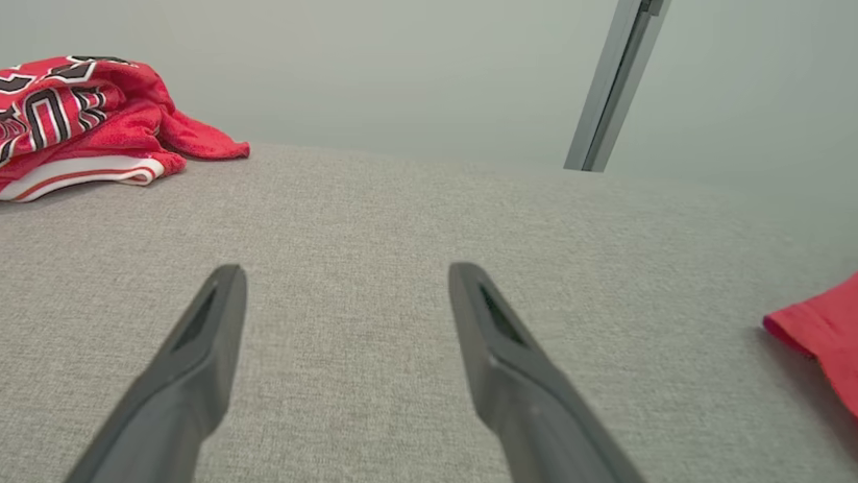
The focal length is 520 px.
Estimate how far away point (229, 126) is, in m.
0.729
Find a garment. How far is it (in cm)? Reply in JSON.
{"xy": [65, 121], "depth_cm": 31.6}
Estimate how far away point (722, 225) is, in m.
0.368
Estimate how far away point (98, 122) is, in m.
0.340
